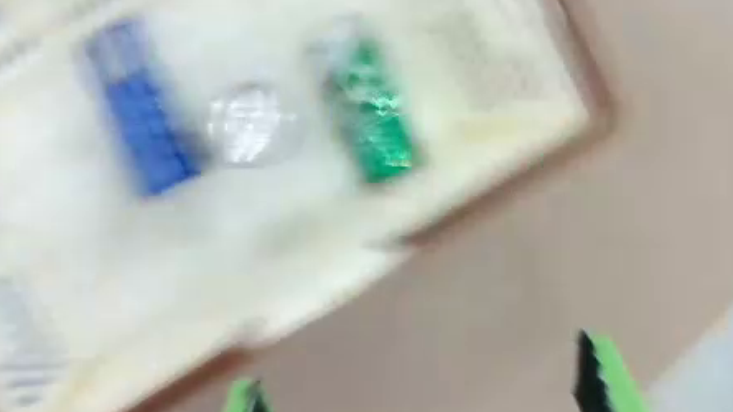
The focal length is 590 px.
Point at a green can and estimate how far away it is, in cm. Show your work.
Location: (361, 96)
Edges: (334, 21), (391, 178)
Span in the image = sqrt((391 - 334)^2 + (178 - 21)^2) = 167 px
Real span ≈ 12.9 cm
Distance = focal length * real span / span in the image = 590 * 12.9 / 167 = 45.6 cm
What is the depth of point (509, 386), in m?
0.548
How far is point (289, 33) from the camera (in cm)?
46.7
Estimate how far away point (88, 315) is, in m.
0.431
